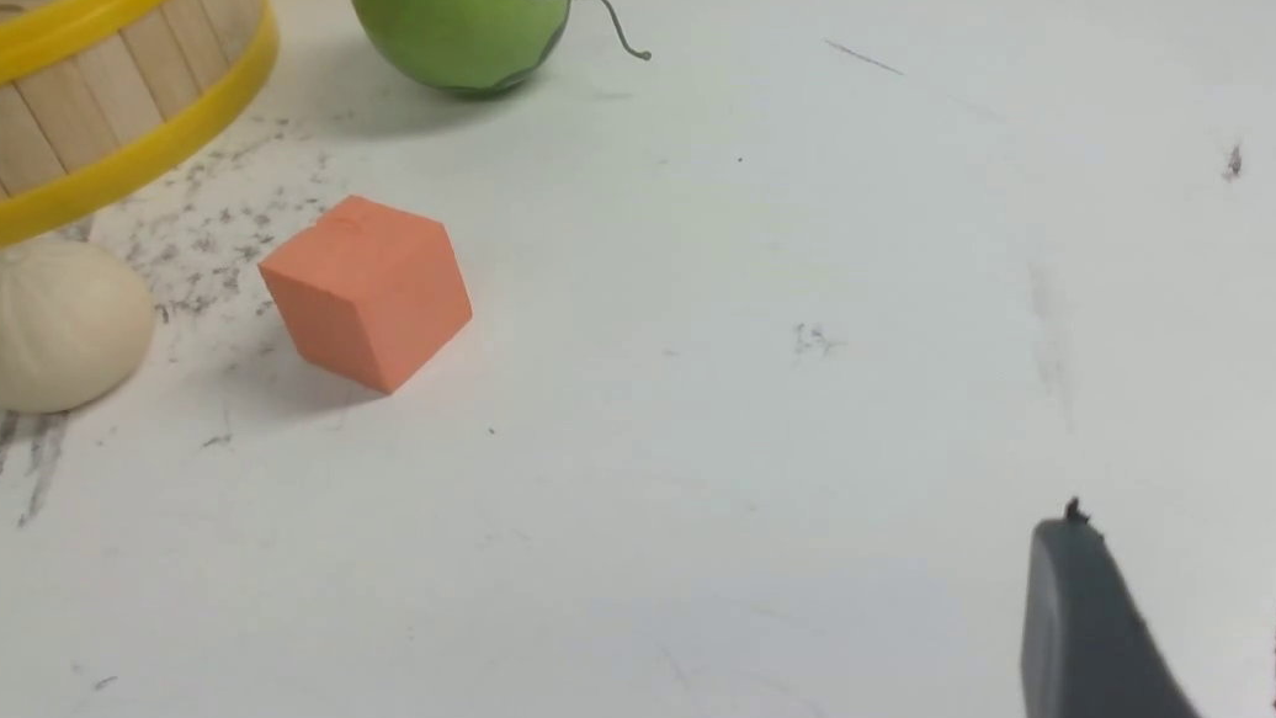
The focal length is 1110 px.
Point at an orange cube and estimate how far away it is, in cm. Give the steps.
Location: (366, 285)
Opposite edges: (297, 348), (448, 237)
Size in the image = √((448 − 297)² + (348 − 237)²) = 187 px
Actual size ≈ 5.4 cm
Distance from the camera = focal length × actual size ÷ size in the image = 1110 × 5.4 ÷ 187 = 32.1 cm
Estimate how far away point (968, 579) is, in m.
0.253
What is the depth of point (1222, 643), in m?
0.237
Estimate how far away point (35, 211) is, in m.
0.374
